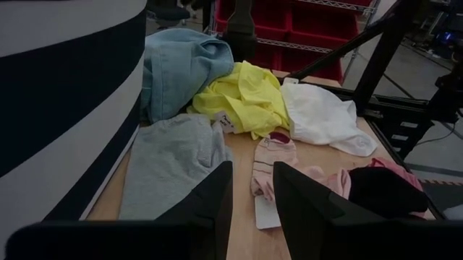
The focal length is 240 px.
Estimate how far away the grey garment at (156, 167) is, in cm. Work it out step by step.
True size ≈ 17.6 cm
Opposite edges: (123, 195), (210, 124)
Size in the image = sqrt((210 - 123)^2 + (195 - 124)^2) = 112 px
Depth = focal length * true size / size in the image = 240 * 17.6 / 112 = 37.7 cm
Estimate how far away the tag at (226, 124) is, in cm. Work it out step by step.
True size ≈ 4.5 cm
Opposite edges: (218, 112), (231, 132)
Size in the image = sqrt((231 - 218)^2 + (132 - 112)^2) = 24 px
Depth = focal length * true size / size in the image = 240 * 4.5 / 24 = 45.0 cm
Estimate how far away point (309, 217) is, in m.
0.07
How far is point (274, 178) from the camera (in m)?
0.10
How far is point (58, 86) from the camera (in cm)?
16.0
